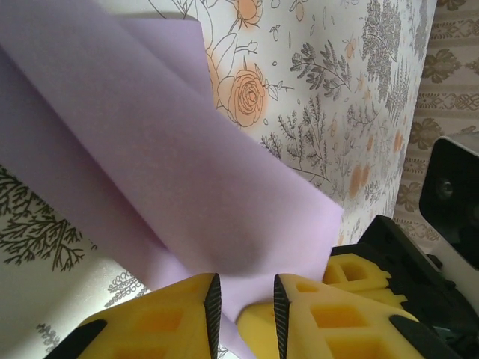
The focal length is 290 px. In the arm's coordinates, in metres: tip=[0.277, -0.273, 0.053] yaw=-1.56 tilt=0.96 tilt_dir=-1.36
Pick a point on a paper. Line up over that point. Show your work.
Paper: pixel (188, 165)
Going straight down, the gripper lands at: (223, 276)
Gap right in the image ≈ -0.007 m
Gap up in the image ≈ 0.039 m
Image right, in the arm's axes = (cos(yaw), sin(yaw)) = (cos(-1.56), sin(-1.56)) = (0.011, -1.000)
Image up, in the arm's axes = (-sin(yaw), cos(yaw)) = (1.000, 0.011)
Move = gap right × image right + gap up × image up = -0.007 × (0.011, -1.000) + 0.039 × (1.000, 0.011) = (0.039, 0.007) m
Goal = tip + move = (0.277, -0.273) + (0.039, 0.007) = (0.316, -0.266) m
Distance to move = √(0.039² + 0.007²) = 0.040 m
Lined up to begin with (within 0.02 m)? 0.040 ≥ 0.02, so no
